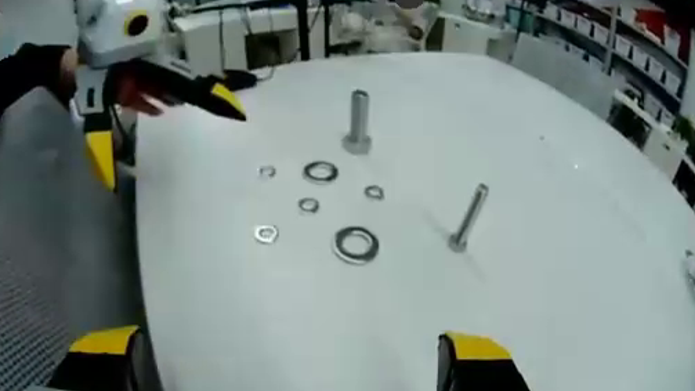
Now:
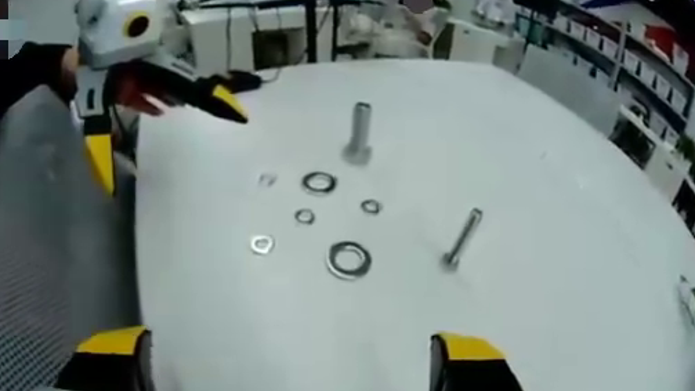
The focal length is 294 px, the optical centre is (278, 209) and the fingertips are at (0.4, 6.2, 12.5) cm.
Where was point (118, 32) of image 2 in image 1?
[117, 31]
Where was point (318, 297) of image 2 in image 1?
[324, 284]
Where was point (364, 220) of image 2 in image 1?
[369, 205]
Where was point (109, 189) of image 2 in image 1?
[110, 186]
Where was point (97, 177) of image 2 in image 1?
[98, 173]
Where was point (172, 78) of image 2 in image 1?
[171, 77]
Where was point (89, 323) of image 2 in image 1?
[90, 321]
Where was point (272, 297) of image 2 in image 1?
[279, 286]
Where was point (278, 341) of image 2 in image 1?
[285, 331]
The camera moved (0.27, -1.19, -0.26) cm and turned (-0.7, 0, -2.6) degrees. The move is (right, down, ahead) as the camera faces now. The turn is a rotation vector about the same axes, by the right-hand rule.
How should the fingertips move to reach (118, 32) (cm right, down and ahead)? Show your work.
Match in image 1: (117, 31)
Lens distortion: too large to triangulate
Estimated depth: about 19.2 cm
Right of the camera: about -13.9 cm
Down from the camera: about -15.4 cm
Offset = (right, down, depth) - fingertips = (-13.9, -15.4, 19.2) - (0.4, 6.2, 12.5) = (-14.3, -21.6, 6.7) cm
Between the fingers? no
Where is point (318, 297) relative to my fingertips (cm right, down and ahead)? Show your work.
Match in image 1: (324, 284)
Lens distortion: too large to triangulate
Estimated depth: about 20.3 cm
Right of the camera: about 2.8 cm
Down from the camera: about 6.3 cm
Offset = (right, down, depth) - fingertips = (2.8, 6.3, 20.3) - (0.4, 6.2, 12.5) = (2.4, 0.1, 7.8) cm
Between the fingers? no
